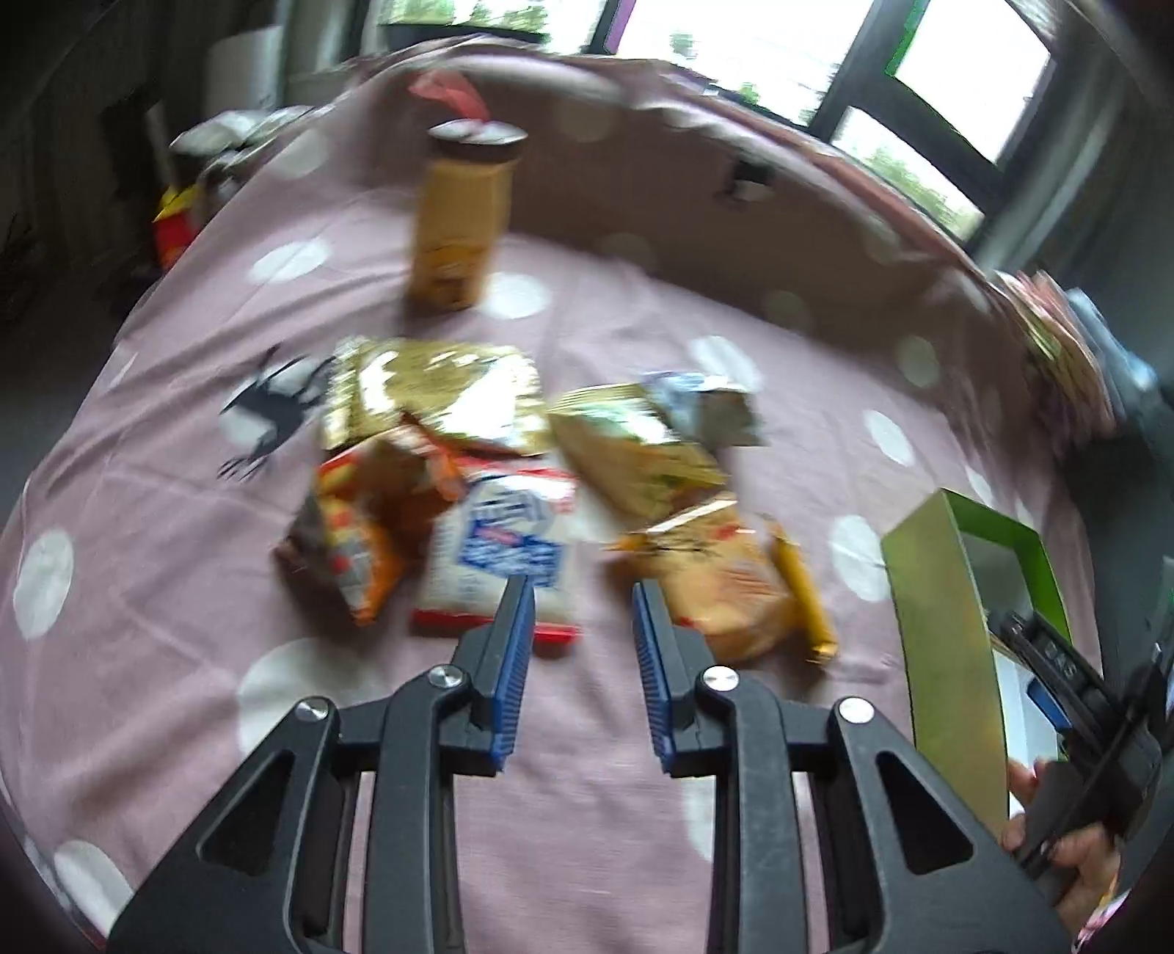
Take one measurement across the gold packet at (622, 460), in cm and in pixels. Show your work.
Physical size: about 5.2 cm
Endpoints: (596, 487), (663, 420)
Size in pixels = sqrt((663 - 596)^2 + (487 - 420)^2) = 95 px
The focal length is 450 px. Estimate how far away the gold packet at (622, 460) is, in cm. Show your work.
Depth = focal length * physical size / size in pixels = 450 * 5.2 / 95 = 24.6 cm
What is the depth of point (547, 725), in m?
0.166
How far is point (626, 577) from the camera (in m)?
0.221
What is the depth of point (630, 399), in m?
0.264
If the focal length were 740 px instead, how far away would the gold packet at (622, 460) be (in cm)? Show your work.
Depth = focal length * physical size / size in pixels = 740 * 5.2 / 95 = 40.5 cm
